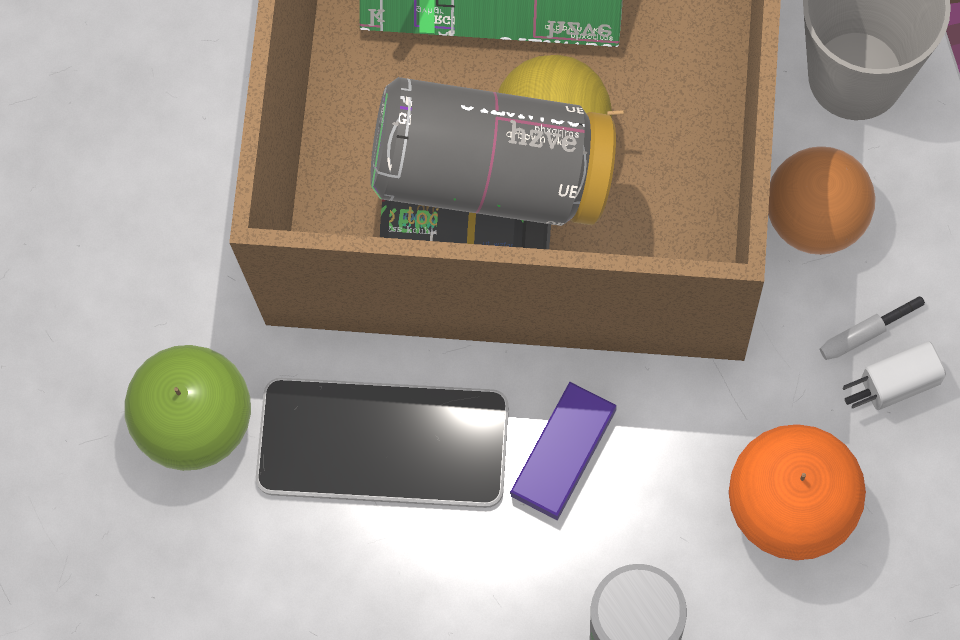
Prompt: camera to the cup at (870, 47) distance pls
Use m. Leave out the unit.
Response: 1.58

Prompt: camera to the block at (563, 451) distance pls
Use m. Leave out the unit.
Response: 1.50

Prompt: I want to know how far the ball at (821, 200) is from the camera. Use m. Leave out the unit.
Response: 1.49

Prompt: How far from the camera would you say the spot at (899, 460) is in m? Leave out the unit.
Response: 1.51

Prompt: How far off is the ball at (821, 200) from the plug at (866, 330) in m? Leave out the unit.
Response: 0.09

